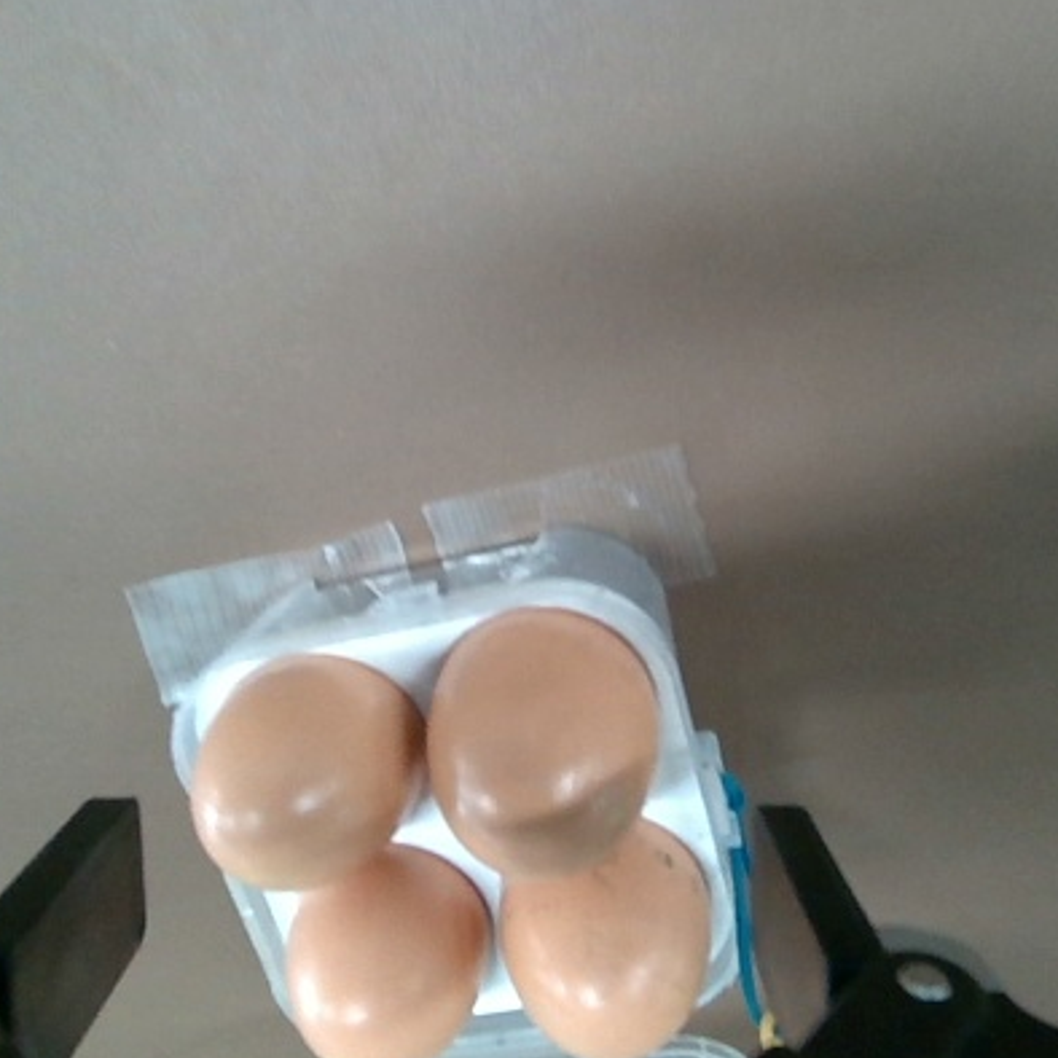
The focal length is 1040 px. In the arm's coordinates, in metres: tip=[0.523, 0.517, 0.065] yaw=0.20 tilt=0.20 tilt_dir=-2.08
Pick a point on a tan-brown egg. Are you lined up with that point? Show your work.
Tan-brown egg: pixel (605, 943)
Where the gripper would land: (470, 778)
Error right in the picture ~ 0.023 m
Error up in the picture ~ -0.032 m
Picture right, in the arm's axes = (cos(yaw), sin(yaw)) = (cos(0.20), sin(0.20)) = (0.980, 0.199)
Picture up, in the arm's axes = (-sin(yaw), cos(yaw)) = (-0.199, 0.980)
Move = error right * picture right + error up * picture up = 0.023 * (0.980, 0.199) + (-0.032) * (-0.199, 0.980) = (0.029, -0.027) m
Goal = tip + move = (0.523, 0.517) + (0.029, -0.027) = (0.552, 0.490) m
Length of the move = sqrt(0.029**2 + (-0.027)**2) = 0.040 m
Lined up (within 0.02 m)? 0.040 >= 0.02, so no
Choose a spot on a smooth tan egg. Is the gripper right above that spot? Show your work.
Smooth tan egg: pixel (312, 753)
Where the gripper would land: (470, 778)
Error right in the picture ~ -0.030 m
Error up in the picture ~ -0.001 m
Picture right, in the arm's axes = (cos(yaw), sin(yaw)) = (cos(0.20), sin(0.20)) = (0.980, 0.199)
Picture up, in the arm's axes = (-sin(yaw), cos(yaw)) = (-0.199, 0.980)
Move = error right * picture right + error up * picture up = -0.030 * (0.980, 0.199) + (-0.001) * (-0.199, 0.980) = (-0.029, -0.007) m
Goal = tip + move = (0.523, 0.517) + (-0.029, -0.007) = (0.494, 0.510) m
Length of the move = sqrt((-0.029)**2 + (-0.007)**2) = 0.030 m
Lined up (within 0.02 m)? 0.030 >= 0.02, so no
